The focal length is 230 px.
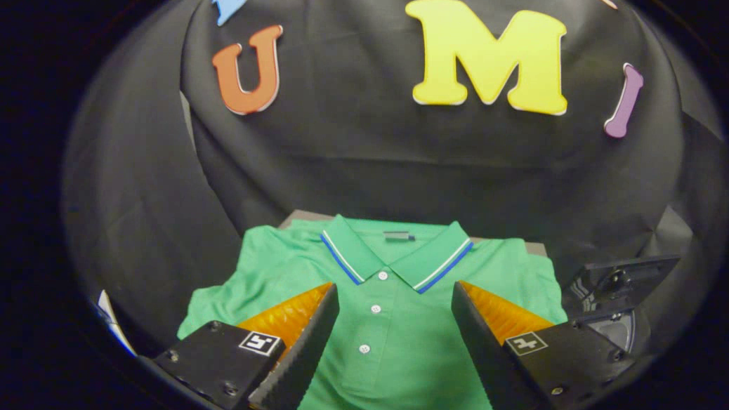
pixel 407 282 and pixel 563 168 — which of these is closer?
pixel 407 282

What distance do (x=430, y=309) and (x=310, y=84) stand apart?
61.0 cm

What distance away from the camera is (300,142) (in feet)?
2.14

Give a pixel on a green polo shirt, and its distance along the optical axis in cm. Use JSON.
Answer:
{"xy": [393, 335], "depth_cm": 17.4}

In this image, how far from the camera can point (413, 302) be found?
0.667ft

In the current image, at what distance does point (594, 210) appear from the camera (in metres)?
0.49

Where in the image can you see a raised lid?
(621,281)

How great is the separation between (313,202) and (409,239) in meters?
0.59

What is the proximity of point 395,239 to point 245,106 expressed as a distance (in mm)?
673

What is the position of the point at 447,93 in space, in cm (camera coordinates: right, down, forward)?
(17.3, -28.7, 43.0)

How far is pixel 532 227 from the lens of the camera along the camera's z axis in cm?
61.5

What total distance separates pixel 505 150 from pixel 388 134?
303 mm

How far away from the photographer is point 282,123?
2.037ft

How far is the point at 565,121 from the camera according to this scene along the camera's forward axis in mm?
366

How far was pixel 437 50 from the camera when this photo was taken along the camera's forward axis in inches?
14.28

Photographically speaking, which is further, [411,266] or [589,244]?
[589,244]

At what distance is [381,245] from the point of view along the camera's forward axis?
0.917ft

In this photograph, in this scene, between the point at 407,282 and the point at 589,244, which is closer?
the point at 407,282

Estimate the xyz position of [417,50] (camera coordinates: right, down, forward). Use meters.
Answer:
(0.098, -0.385, 0.383)
